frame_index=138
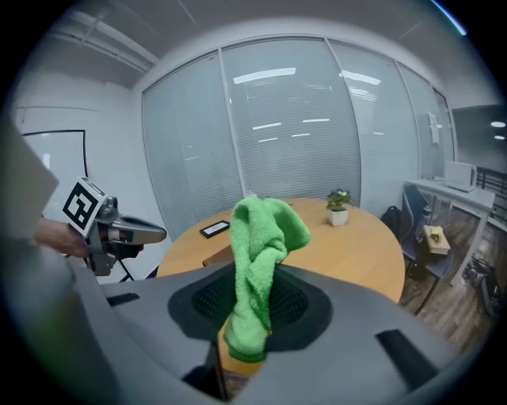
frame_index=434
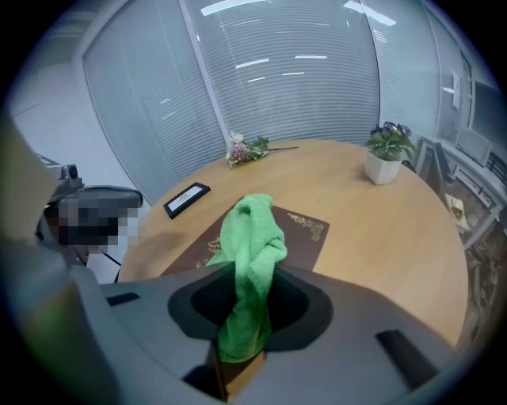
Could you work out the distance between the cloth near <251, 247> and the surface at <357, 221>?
0.197 meters
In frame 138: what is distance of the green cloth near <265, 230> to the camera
0.095 meters
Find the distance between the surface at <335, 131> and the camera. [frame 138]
0.812 meters
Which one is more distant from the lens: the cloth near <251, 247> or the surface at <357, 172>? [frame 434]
the surface at <357, 172>
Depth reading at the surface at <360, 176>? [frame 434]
0.256 meters
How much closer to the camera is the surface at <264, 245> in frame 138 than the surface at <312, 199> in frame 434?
0.143 meters
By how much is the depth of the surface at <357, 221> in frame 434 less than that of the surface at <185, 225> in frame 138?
1.064 meters
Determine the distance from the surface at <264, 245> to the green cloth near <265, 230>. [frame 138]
0.012 meters
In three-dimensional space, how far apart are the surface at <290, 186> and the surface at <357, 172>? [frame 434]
0.206 meters
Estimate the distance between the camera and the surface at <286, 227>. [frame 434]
0.145 meters
